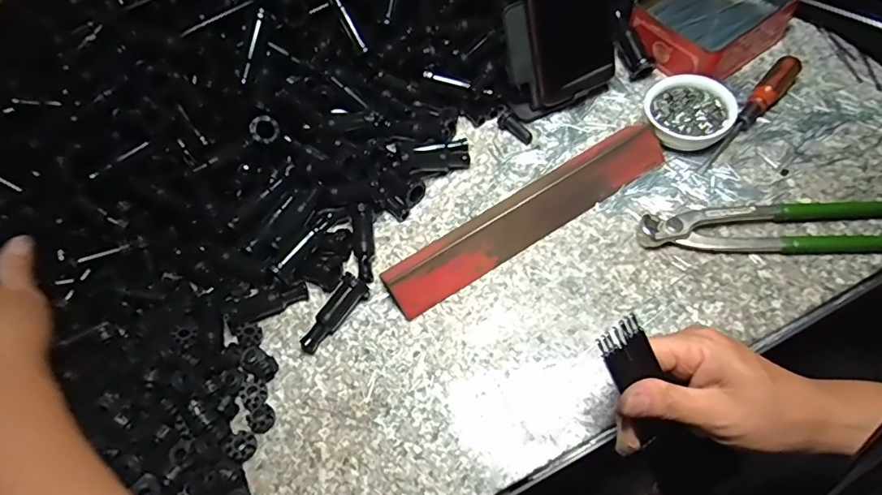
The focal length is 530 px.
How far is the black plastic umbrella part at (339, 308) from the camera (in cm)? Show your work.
Opposite edges: (361, 279), (309, 354)
Physical size across the view ≈ 7.1 cm
Apparent size = sqrt((361 - 309)^2 + (354 - 279)^2) = 91 px
Distance from the camera = focal length * physical size / apparent size = 530 * 7.1 / 91 = 41.4 cm
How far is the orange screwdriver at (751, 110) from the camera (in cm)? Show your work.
Opposite edges: (797, 58), (699, 173)
Physical size across the view ≈ 13.0 cm
Apparent size = sqrt((797 - 699)^2 + (173 - 58)^2) = 151 px
Distance from the camera = focal length * physical size / apparent size = 530 * 13.0 / 151 = 45.6 cm
